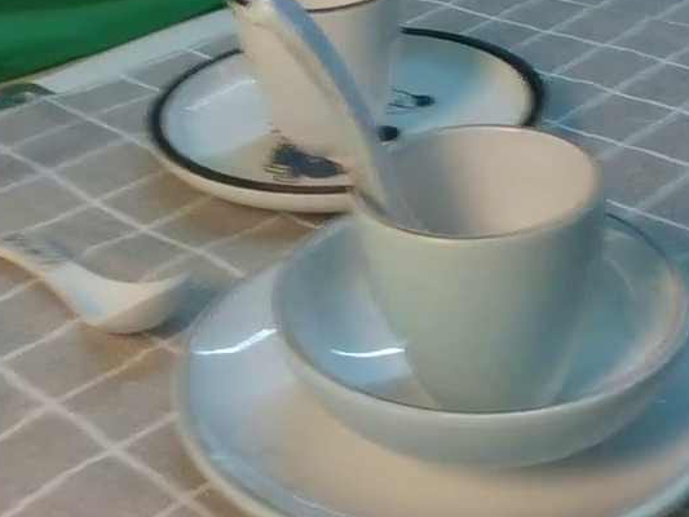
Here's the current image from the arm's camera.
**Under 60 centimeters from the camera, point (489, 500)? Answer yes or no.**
yes

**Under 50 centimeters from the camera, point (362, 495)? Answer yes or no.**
yes

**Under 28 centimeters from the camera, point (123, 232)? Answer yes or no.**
no

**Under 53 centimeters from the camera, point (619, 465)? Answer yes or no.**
yes

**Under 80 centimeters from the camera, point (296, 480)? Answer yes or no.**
yes

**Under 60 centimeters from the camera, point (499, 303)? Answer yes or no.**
yes

